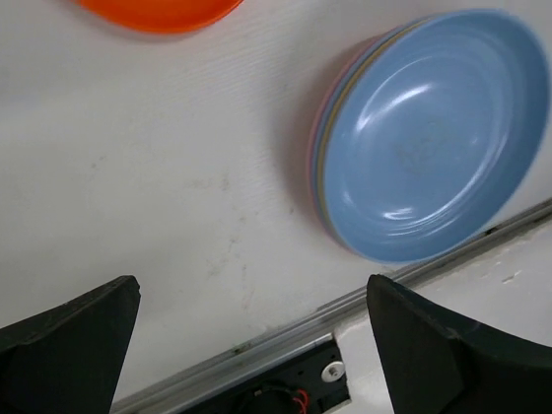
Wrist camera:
The orange plate at (145, 15) doesn't move. Which way, right or left, does the blue plate at (436, 132) need to travel in the image to reach it?
Left
Using the orange plate at (145, 15) as the origin, is the blue plate at (436, 132) up or down along the image's vertical axis?
Down
